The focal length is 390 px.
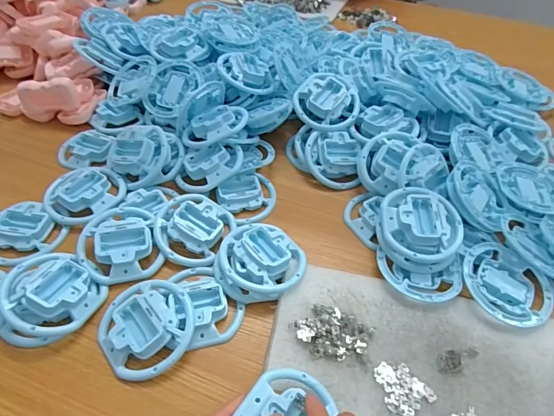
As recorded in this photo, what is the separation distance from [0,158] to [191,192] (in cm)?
31.0

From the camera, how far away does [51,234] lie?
499 millimetres

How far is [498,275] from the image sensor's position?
1.583 ft

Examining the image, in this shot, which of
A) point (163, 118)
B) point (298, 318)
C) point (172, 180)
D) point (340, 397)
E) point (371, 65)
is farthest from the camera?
point (371, 65)

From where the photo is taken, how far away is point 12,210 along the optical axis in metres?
0.495

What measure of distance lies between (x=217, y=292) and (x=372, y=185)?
263 millimetres

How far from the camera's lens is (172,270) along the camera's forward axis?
479mm

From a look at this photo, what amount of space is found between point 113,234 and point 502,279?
18.76 inches

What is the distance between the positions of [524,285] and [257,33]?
60.2 cm

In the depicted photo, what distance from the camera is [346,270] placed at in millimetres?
486

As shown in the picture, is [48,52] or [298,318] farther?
[48,52]

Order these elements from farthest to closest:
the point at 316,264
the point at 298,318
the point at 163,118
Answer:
1. the point at 163,118
2. the point at 316,264
3. the point at 298,318

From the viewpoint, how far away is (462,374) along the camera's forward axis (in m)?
0.406

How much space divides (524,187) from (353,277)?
0.974 feet

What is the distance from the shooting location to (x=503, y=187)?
55.4 cm

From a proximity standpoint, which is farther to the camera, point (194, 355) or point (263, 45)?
point (263, 45)

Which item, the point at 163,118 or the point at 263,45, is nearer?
the point at 163,118

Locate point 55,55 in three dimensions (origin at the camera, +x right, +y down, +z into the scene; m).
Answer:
(-0.390, -0.268, 0.682)

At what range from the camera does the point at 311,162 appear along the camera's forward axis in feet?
1.905

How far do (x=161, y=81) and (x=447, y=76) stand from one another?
0.507 metres

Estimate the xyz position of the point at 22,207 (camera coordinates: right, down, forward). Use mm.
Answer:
(-328, -1, 500)

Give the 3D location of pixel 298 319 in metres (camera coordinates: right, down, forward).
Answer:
(0.024, 0.123, 0.430)

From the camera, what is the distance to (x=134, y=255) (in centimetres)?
45.9
